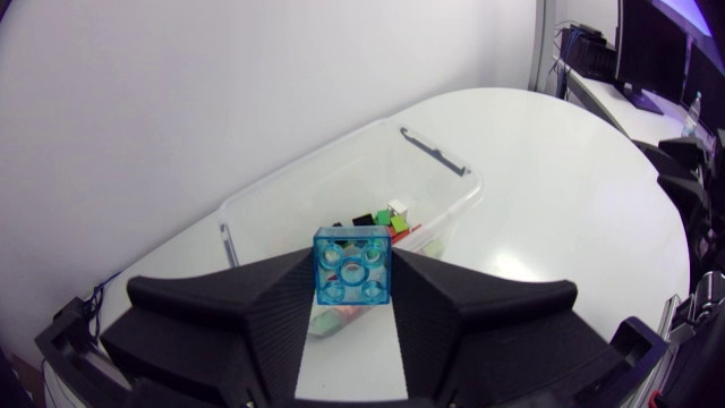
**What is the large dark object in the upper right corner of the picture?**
A computer monitor

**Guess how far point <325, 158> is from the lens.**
34.6 cm

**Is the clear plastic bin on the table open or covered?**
Open, without a lid

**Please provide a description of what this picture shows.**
A black gripper holds a translucent blue toy brick above a white table, with a clear plastic bin of colourful pieces behind it and computer equipment in the background.

